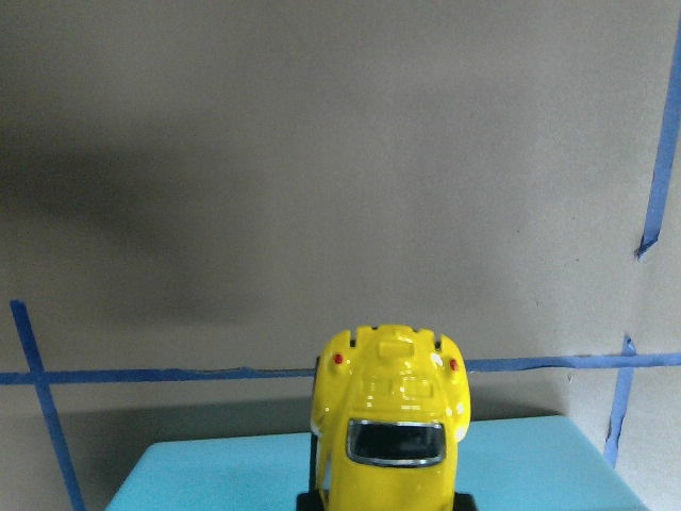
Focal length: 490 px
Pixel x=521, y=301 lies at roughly 309 millimeters from the camera.
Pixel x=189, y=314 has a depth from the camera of 312 millimeters.
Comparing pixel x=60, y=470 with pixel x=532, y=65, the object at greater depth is pixel x=60, y=470.
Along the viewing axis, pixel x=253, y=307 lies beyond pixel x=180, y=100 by 42 millimeters.
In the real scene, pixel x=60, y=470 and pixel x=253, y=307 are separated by 198 millimeters, point to point.
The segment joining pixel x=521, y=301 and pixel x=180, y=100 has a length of 234 millimeters.
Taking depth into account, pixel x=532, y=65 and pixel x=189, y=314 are 247 millimeters apart.
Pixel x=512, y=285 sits 305 millimeters from the camera.
